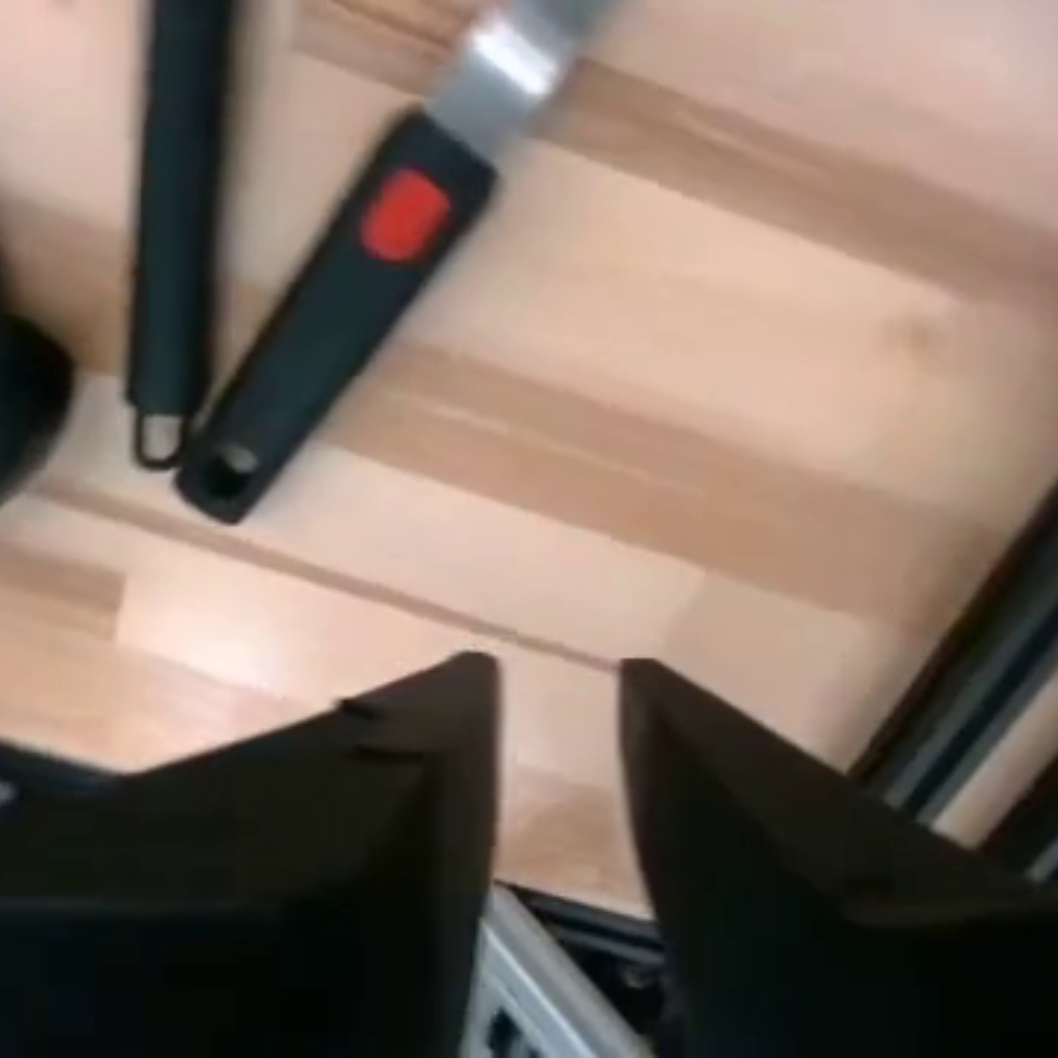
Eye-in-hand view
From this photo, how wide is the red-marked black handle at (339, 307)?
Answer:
Approx. 2.3 centimeters.
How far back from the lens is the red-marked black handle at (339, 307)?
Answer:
Approx. 21.7 centimeters.
